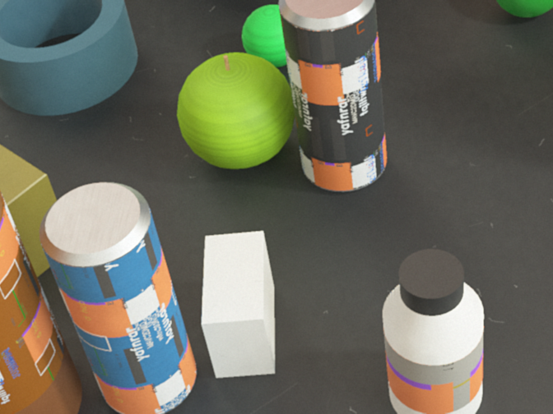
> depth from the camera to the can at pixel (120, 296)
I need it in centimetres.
Around 53.6 cm.
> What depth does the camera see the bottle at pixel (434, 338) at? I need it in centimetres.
Around 53.6 cm.
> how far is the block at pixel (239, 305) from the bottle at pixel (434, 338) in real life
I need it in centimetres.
Around 11.1 cm.
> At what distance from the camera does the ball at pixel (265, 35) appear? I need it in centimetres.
Around 76.9 cm.
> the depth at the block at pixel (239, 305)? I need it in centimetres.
Around 59.5 cm.
